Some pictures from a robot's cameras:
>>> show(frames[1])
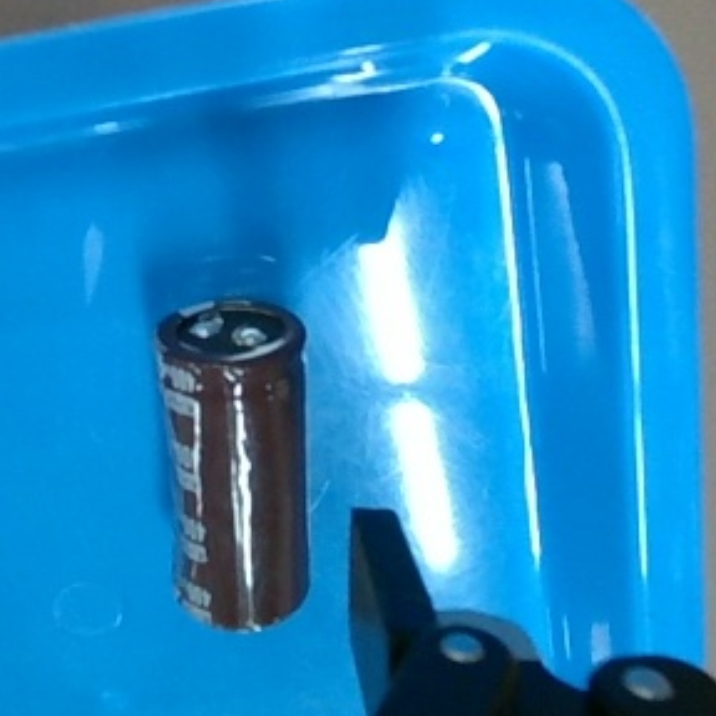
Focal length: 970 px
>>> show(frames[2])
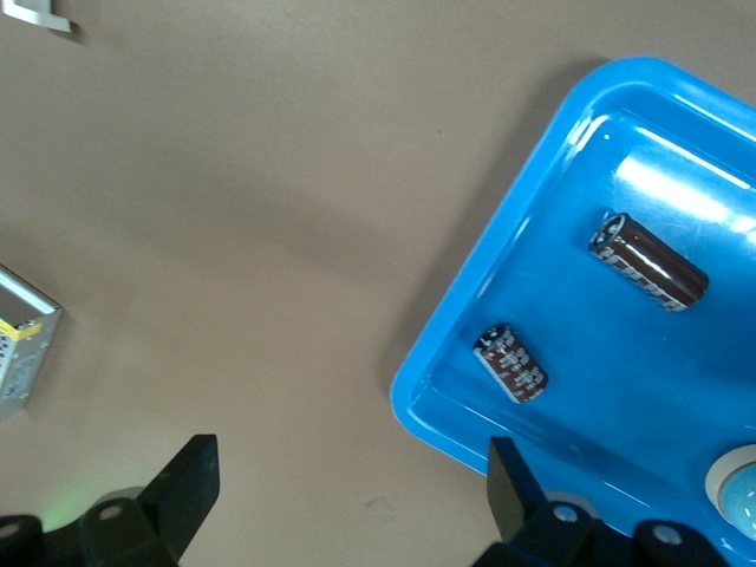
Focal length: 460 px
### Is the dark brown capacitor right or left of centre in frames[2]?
right

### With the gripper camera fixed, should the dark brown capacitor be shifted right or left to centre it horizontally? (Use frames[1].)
right

